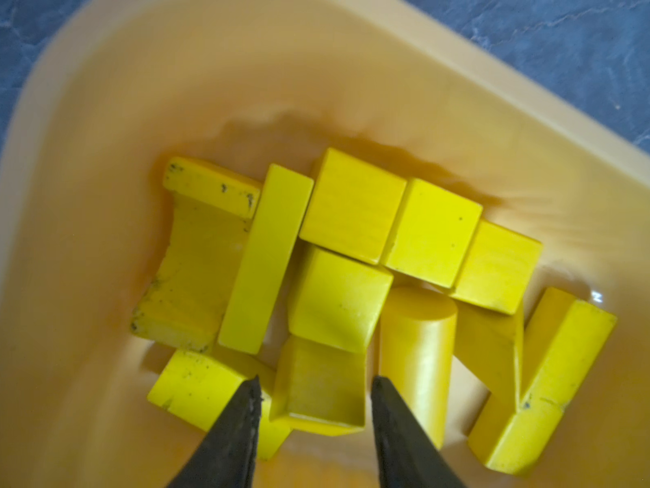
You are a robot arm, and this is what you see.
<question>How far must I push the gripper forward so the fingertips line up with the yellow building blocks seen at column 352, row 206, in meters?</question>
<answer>0.023</answer>
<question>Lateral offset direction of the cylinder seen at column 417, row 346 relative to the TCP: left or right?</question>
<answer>right</answer>
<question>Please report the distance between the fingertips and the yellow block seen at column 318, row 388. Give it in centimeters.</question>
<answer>0.3</answer>
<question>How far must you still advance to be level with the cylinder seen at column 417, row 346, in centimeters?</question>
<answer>1.4</answer>
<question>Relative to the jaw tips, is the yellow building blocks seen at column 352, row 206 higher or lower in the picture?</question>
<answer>higher</answer>
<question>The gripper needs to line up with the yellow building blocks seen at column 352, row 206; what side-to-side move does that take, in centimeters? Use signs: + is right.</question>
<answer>+1.4</answer>
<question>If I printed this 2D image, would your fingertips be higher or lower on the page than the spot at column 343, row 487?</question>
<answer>higher</answer>
